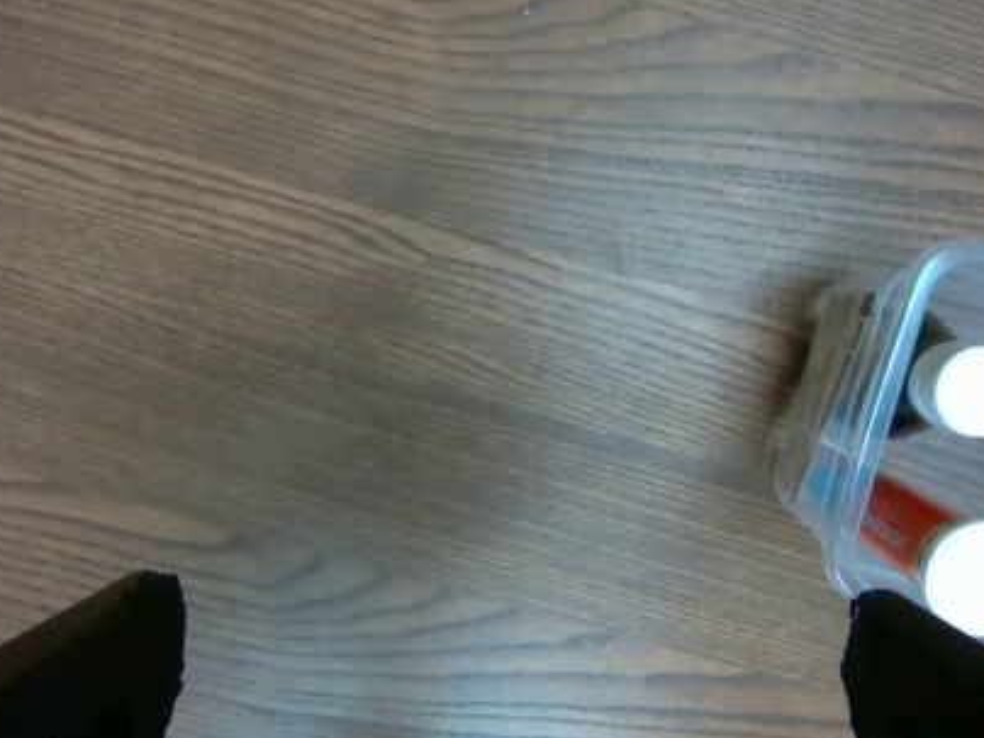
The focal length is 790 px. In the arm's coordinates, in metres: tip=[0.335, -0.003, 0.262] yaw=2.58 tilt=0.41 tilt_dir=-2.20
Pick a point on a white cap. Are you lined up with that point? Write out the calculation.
White cap: at (982, 566)
Going straight down, the gripper lands at: (492, 385)
Error right in the picture ≈ 0.144 m
Error up in the picture ≈ -0.038 m
Picture right, in the arm's axes = (cos(yaw), sin(yaw)) = (cos(2.58), sin(2.58)) = (-0.846, 0.533)
Picture up, in the arm's axes = (-sin(yaw), cos(yaw)) = (-0.533, -0.846)
Move = error right × picture right + error up × picture up = 0.144 × (-0.846, 0.533) + (-0.038) × (-0.533, -0.846) = (-0.102, 0.109) m
New position = tip + move = (0.335, -0.003) + (-0.102, 0.109) = (0.233, 0.106) m
Distance to move = √((-0.102)² + 0.109²) = 0.149 m
Lined up (within 0.02 m)? 0.149 ≥ 0.02, so no
